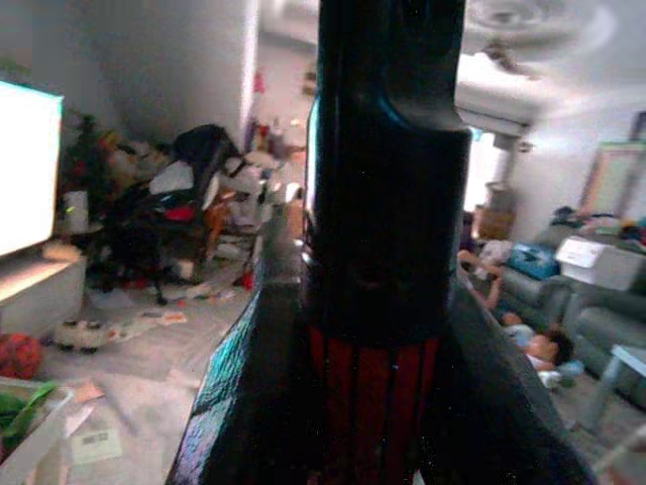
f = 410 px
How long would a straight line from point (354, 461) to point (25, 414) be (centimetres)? 97
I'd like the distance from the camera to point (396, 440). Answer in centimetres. 6
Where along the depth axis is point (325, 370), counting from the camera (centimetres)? 6
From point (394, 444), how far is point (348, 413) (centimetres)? 1
